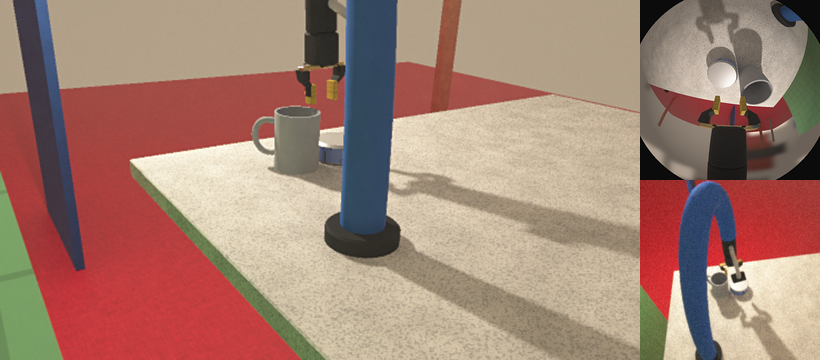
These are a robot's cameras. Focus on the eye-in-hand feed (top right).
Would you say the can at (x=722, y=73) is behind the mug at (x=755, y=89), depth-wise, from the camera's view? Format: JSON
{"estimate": false}
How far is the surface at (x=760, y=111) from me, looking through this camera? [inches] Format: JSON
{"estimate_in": 68.0}
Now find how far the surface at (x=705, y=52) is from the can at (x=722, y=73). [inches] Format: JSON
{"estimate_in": 3.3}
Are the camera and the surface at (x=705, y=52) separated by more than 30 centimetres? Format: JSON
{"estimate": false}
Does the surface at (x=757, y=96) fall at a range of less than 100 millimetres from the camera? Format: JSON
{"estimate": false}
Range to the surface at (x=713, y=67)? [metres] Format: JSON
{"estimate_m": 0.147}
